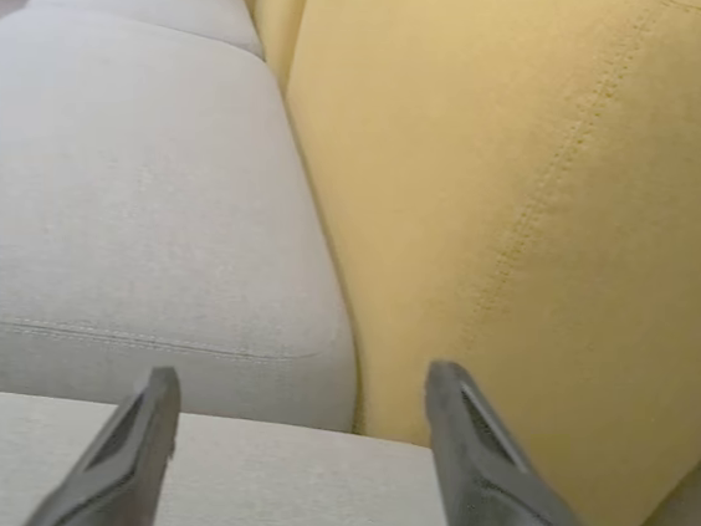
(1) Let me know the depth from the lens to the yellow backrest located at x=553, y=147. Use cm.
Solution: The yellow backrest located at x=553, y=147 sits about 42.0 cm away.
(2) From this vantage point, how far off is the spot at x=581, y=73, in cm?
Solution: That's 41.5 cm.
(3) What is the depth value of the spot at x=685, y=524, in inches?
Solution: I'd say 23.2 in.
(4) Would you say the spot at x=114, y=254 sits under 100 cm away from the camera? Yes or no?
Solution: Yes
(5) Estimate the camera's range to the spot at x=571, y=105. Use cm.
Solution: 41.5 cm or so.
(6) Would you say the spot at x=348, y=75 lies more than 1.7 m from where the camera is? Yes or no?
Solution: No
